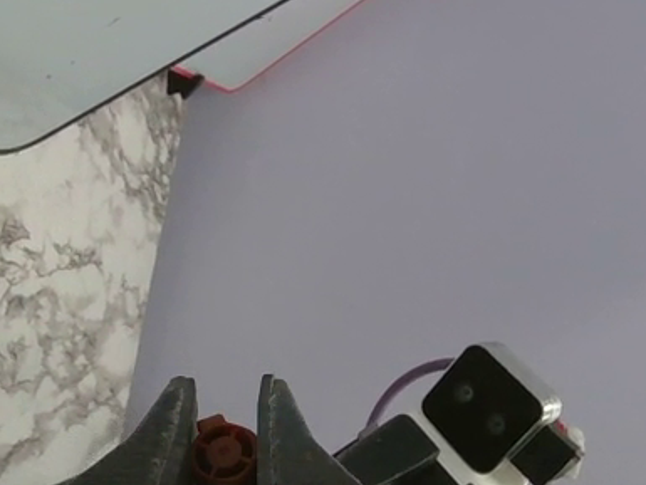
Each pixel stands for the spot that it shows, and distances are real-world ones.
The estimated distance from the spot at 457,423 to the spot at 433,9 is 65.1 centimeters.
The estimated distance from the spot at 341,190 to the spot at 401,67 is 15.5 centimeters.
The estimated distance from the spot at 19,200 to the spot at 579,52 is 62.1 centimeters.
